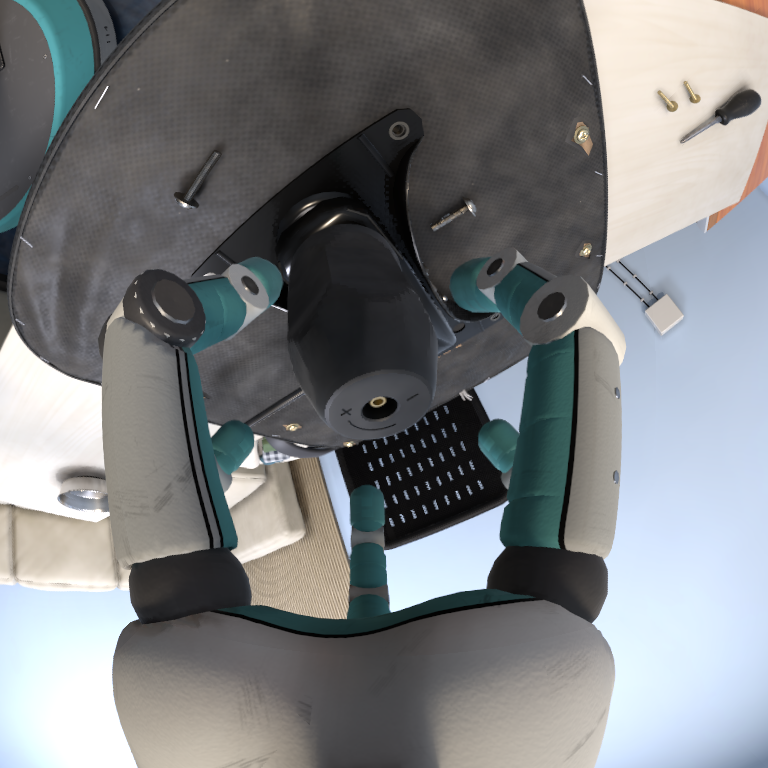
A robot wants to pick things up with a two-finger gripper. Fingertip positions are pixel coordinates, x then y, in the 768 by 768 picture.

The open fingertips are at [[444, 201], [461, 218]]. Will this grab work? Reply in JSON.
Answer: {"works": true}

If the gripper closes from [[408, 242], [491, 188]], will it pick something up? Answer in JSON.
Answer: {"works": false, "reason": "blocked"}

